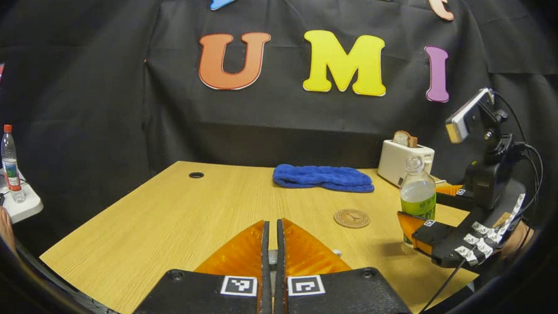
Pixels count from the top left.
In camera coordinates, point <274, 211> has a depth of 47 centimetres.
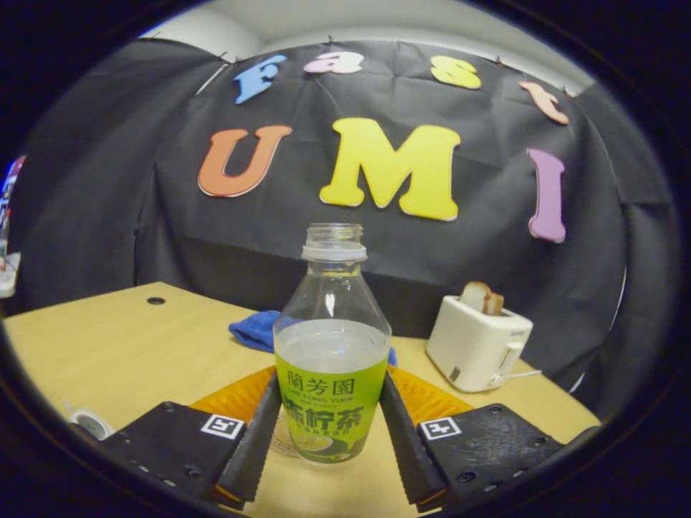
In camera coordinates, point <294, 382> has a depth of 10 centimetres.
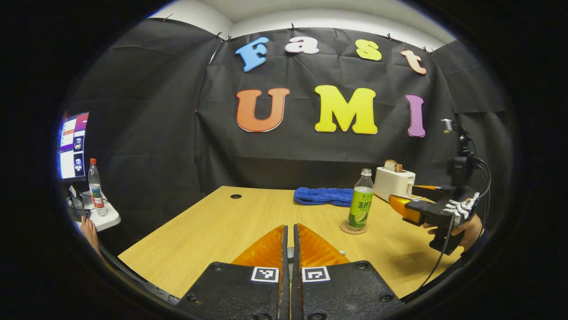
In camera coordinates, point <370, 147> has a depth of 69 centimetres.
